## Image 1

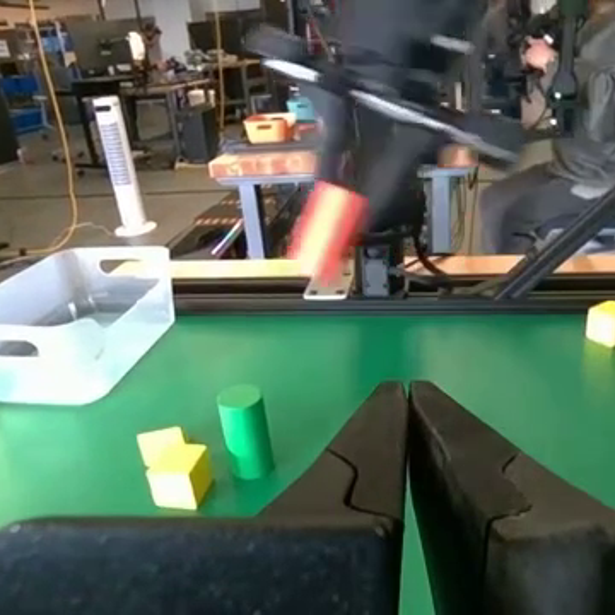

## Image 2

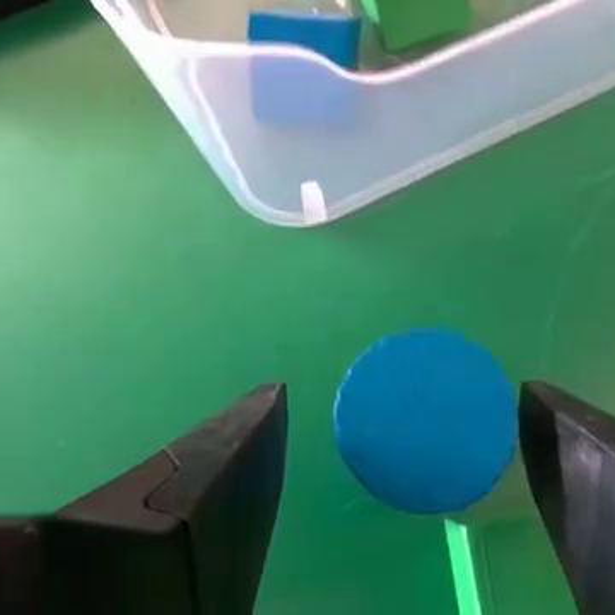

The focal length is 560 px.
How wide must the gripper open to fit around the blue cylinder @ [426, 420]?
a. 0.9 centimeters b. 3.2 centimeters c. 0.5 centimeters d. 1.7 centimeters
b
